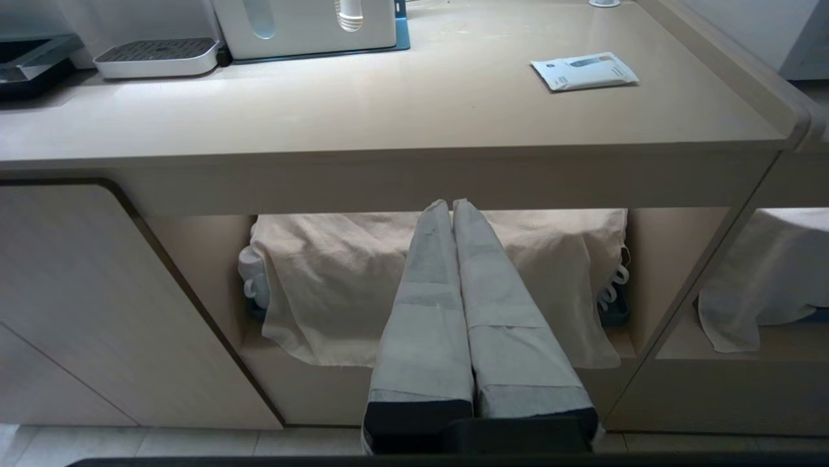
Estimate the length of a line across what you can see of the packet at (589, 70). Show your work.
Physical size ≈ 12.0 cm
Endpoints: (541, 76), (628, 67)
Size in pixels = √((628 - 541)² + (76 - 67)²) = 87 px
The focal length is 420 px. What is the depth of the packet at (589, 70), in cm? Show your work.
Distance from the camera = focal length × physical size / size in pixels = 420 × 12.0 / 87 = 57.9 cm
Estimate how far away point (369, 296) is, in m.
0.83
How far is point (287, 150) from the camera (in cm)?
49.2
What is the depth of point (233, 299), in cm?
82.5
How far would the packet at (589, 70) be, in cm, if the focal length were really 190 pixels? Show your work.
Distance from the camera = focal length × physical size / size in pixels = 190 × 12.0 / 87 = 26.2 cm
